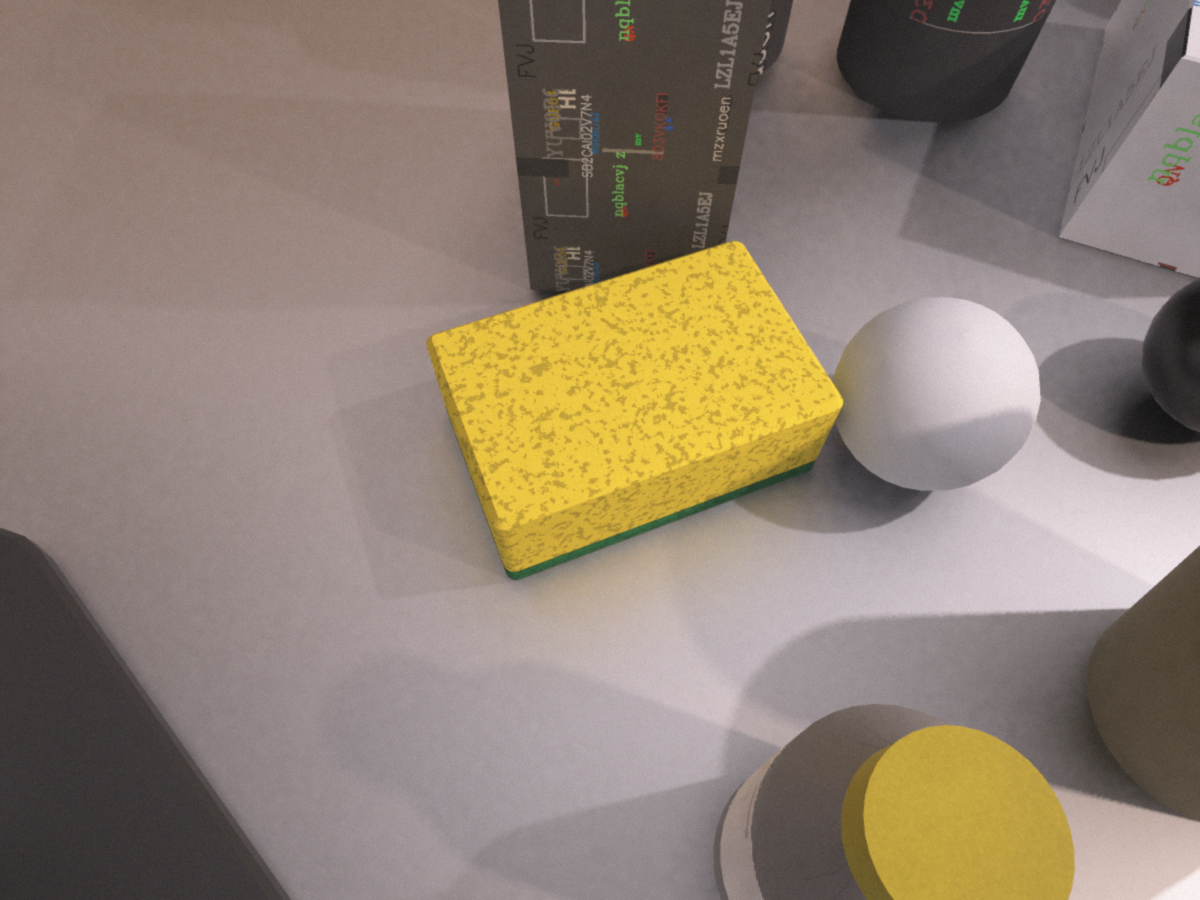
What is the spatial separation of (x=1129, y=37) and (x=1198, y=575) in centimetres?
24.3

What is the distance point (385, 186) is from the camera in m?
0.324

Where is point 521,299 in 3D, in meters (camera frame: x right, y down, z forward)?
(-0.028, -0.054, 0.297)

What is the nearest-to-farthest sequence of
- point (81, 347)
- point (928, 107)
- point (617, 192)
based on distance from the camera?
1. point (617, 192)
2. point (81, 347)
3. point (928, 107)

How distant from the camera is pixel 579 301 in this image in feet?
0.806

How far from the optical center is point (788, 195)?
32.2cm

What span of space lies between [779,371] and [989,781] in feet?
0.432

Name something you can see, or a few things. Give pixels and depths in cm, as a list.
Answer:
- sponge (631, 404): 22.8 cm

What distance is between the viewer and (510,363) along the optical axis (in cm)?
23.5

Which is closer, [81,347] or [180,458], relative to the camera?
[180,458]

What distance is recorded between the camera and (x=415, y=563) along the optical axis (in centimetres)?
24.8

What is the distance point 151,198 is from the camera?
0.321 meters

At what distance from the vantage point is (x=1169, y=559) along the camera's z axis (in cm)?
24.9

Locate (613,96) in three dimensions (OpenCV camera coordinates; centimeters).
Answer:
(0.4, -9.6, 22.5)

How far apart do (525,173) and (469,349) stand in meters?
0.059

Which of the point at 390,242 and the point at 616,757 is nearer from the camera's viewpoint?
the point at 616,757

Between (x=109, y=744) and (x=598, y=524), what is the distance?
0.139 m

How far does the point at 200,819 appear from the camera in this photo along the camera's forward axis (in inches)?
8.07
